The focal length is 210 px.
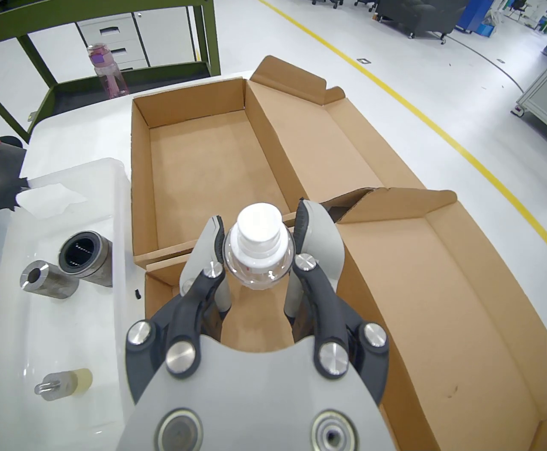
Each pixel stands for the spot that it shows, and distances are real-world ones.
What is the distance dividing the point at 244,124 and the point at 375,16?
406.3 cm

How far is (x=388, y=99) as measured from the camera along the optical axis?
5.344 ft

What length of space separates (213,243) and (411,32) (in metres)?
3.979

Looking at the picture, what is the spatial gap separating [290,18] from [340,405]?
12.064 feet

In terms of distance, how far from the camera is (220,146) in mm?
388

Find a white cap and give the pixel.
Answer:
[258,252]

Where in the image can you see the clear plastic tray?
[73,324]

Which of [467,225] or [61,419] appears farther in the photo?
[467,225]

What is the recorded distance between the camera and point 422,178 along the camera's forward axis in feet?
3.943

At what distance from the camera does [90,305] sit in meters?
0.253

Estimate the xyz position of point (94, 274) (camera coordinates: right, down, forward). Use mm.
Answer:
(-193, 64, 220)

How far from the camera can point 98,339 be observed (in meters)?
0.235

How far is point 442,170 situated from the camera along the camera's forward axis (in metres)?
1.247

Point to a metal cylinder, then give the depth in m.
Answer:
(47, 279), 0.222 m

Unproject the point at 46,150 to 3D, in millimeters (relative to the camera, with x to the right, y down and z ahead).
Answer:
(-455, -138, 389)

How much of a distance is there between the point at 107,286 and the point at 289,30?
122.74 inches

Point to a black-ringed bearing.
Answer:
(86, 256)

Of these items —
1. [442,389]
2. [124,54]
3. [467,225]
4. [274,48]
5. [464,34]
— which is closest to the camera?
[442,389]

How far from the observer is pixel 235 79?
1.268ft

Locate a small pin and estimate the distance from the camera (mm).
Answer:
(64,384), 179 mm

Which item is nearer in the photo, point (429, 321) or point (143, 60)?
point (429, 321)

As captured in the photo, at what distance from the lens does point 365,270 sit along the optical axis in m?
0.212
